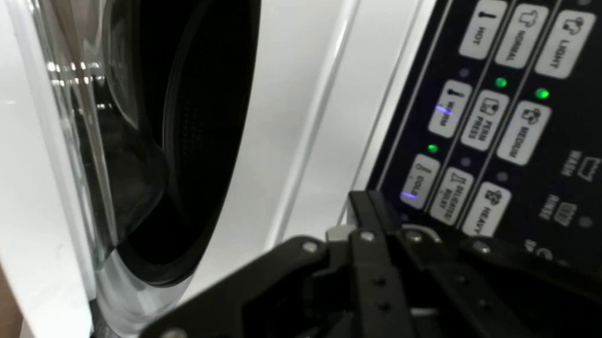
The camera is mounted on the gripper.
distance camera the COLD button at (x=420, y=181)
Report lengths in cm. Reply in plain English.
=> About 18.6 cm.
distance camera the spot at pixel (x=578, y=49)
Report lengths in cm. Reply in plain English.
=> About 15.0 cm.
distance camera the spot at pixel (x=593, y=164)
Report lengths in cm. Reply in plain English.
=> About 14.7 cm.
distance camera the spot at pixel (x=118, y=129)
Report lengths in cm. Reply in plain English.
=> About 43.8 cm.
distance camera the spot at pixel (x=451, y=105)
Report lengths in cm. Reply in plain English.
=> About 17.8 cm.
